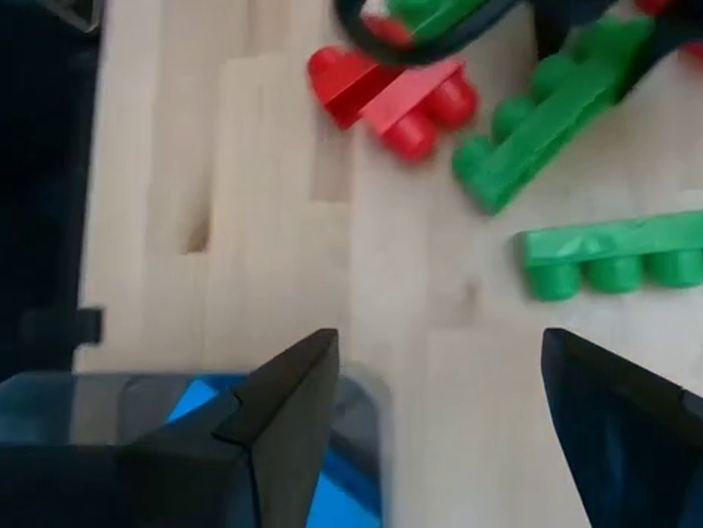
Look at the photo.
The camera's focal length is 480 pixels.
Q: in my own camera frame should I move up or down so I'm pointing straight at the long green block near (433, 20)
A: Up.
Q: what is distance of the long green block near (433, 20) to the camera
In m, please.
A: 0.273 metres.
